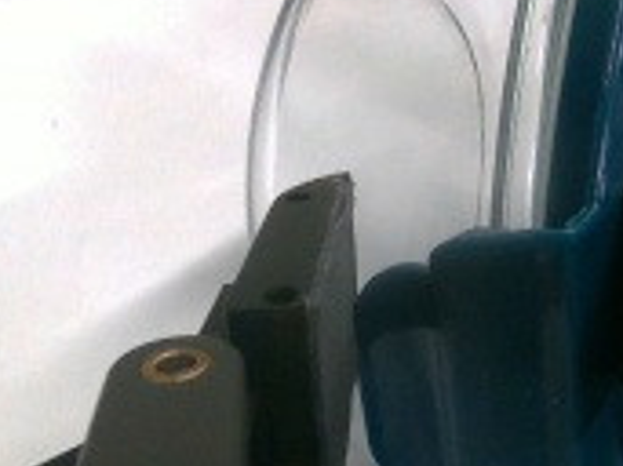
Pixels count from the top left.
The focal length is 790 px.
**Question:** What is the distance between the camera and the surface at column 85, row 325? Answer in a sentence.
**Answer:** The camera is 17.4 centimeters from the surface at column 85, row 325.

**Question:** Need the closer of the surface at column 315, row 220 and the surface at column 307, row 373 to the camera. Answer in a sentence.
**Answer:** The closer one is the surface at column 307, row 373.

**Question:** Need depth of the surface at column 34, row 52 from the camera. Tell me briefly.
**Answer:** 21.2 centimeters or so.

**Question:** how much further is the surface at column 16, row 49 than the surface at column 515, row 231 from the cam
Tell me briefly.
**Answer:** Approximately 11.2 centimeters.

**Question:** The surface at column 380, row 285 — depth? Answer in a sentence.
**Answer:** The depth is 11.7 centimeters.

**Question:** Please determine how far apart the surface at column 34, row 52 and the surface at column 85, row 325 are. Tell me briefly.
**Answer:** Just about 7.7 centimeters.

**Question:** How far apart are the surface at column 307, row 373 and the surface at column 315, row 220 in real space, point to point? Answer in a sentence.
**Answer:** It comes to 2.6 centimeters.

